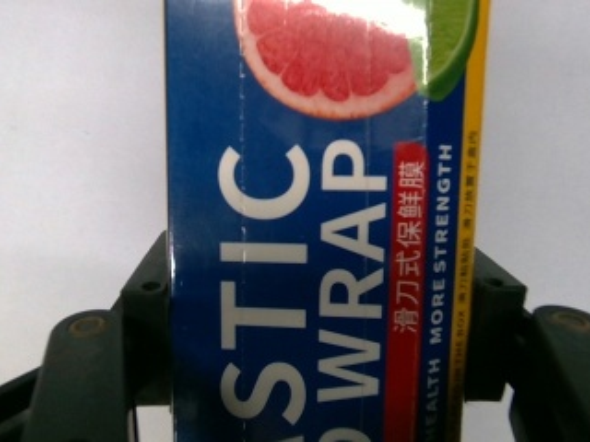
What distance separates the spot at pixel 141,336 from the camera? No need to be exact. 6 centimeters
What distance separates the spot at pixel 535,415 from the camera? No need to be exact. 6 centimeters
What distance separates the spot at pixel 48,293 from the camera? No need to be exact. 15 centimeters
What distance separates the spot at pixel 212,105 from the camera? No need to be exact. 6 centimeters
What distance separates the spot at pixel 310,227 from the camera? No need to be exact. 6 centimeters
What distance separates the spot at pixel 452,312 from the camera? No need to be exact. 6 centimeters
